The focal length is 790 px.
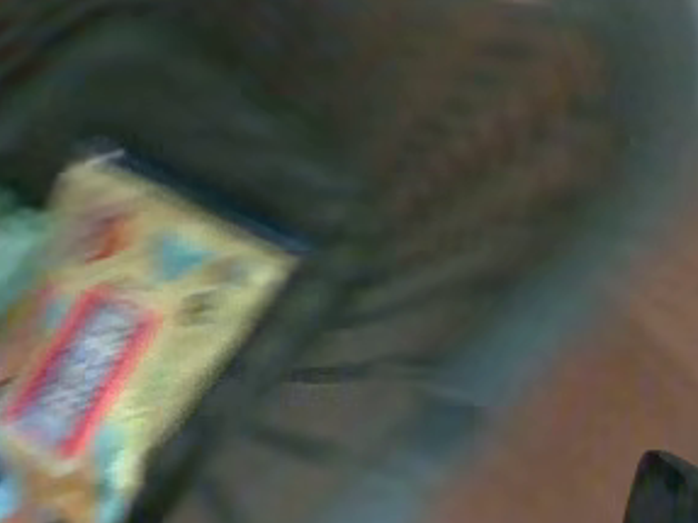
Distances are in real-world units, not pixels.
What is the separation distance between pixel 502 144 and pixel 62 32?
0.270m

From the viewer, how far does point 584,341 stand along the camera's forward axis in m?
0.517

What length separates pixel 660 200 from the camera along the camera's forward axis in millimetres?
219

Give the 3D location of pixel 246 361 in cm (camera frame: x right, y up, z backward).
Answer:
(-5.7, -5.4, -43.4)

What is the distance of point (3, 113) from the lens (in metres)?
0.437

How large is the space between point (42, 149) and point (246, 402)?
0.192 meters

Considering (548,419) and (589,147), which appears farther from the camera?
(548,419)

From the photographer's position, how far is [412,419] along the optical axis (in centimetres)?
23.2

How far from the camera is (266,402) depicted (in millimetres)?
414

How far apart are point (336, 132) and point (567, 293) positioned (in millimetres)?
245

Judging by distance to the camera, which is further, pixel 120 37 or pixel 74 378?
pixel 120 37

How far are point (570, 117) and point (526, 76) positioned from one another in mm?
27

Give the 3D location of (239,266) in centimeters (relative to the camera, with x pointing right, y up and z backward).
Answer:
(-6.2, -0.2, -44.0)

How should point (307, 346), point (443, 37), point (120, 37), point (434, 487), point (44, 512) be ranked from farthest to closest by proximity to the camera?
point (120, 37), point (307, 346), point (44, 512), point (443, 37), point (434, 487)

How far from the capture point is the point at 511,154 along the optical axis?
31.3 cm

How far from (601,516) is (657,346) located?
0.111 meters

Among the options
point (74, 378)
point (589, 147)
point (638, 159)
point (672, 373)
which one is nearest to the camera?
point (638, 159)

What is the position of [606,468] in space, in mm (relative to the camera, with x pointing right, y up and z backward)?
(152, -123, -501)

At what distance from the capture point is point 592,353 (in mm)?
516

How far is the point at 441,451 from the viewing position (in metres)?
0.204

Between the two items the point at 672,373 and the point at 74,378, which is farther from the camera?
the point at 672,373

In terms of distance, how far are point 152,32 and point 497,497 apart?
1.138ft

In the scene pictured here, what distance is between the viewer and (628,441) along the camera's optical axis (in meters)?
0.508
